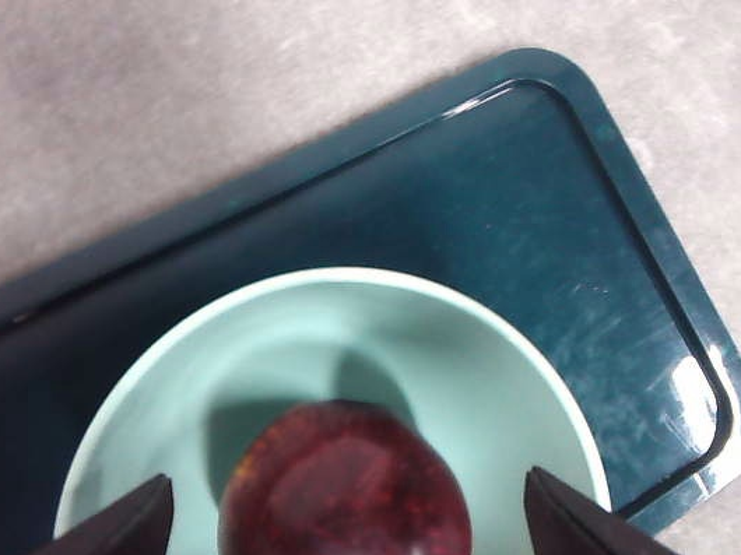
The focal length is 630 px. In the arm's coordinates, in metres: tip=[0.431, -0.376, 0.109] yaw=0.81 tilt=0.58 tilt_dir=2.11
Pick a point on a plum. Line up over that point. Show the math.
Plum: at (347, 529)
Going straight down, the gripper lands at: (342, 486)
Offset right in the image: about 0.000 m
Offset up in the image: about -0.009 m
Image right, in the arm's axes = (cos(yaw), sin(yaw)) = (cos(0.81), sin(0.81)) = (0.689, 0.724)
Image up, in the arm's axes = (-sin(yaw), cos(yaw)) = (-0.724, 0.689)
Move = offset right * image right + offset up * image up = 0.000 * (0.689, 0.724) + (-0.009) * (-0.724, 0.689) = (0.007, -0.006) m
New position = tip + move = (0.431, -0.376) + (0.007, -0.006) = (0.438, -0.382) m
Length of the move = sqrt(0.007^2 + (-0.006)^2) = 0.009 m
Already lined up (within 0.02 m)? 0.009 < 0.02, so yes
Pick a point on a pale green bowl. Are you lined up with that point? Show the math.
Pale green bowl: at (508, 379)
Going straight down, the gripper lands at: (342, 486)
Offset right in the image: about 0.044 m
Offset up in the image: about 0.026 m
Image right, in the arm's axes = (cos(yaw), sin(yaw)) = (cos(0.81), sin(0.81)) = (0.689, 0.724)
Image up, in the arm's axes = (-sin(yaw), cos(yaw)) = (-0.724, 0.689)
Move = offset right * image right + offset up * image up = 0.044 * (0.689, 0.724) + 0.026 * (-0.724, 0.689) = (0.011, 0.050) m
New position = tip + move = (0.431, -0.376) + (0.011, 0.050) = (0.442, -0.326) m
Length of the move = sqrt(0.011^2 + 0.050^2) = 0.051 m
Lined up (within 0.02 m)? 0.051 >= 0.02, so no
